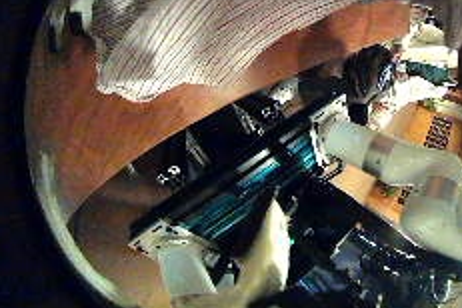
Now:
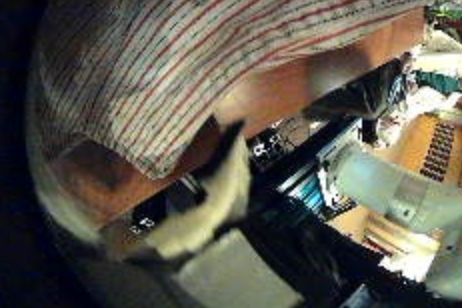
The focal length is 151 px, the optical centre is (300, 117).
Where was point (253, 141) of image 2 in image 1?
[262, 104]
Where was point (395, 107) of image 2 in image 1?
[385, 93]
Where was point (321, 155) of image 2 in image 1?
[311, 117]
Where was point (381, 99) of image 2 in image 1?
[371, 85]
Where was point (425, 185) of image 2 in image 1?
[394, 140]
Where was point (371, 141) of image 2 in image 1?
[363, 123]
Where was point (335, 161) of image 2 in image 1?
[323, 125]
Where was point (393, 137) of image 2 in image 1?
[382, 120]
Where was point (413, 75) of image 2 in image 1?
[402, 64]
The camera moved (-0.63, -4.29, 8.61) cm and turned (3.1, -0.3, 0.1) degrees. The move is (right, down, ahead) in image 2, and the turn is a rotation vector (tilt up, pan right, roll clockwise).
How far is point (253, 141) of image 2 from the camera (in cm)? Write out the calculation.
Same point in image 1: (262, 104)
Lens distortion: small
Corrected for the turn = (262, 104) rotated by (-3.1, 0.3, -0.1) degrees = (263, 112)
Shift in y = 112 - 141 = -29 px
Pixels from centre = 112 - 117 = -5 px
Depth = (focal length * move down - pixels from centre * move ahead) / shift = (151 * (-4.29) - (-5) * 8.61) / (-29) = (-647.79 - (-43.05)) / (-29) = -604.74 / (-29) = 20.9 cm
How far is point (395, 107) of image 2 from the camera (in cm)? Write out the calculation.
Same point in image 1: (385, 93)
Lens distortion: too large to triangulate
Depth by eye ~ 69.7 cm
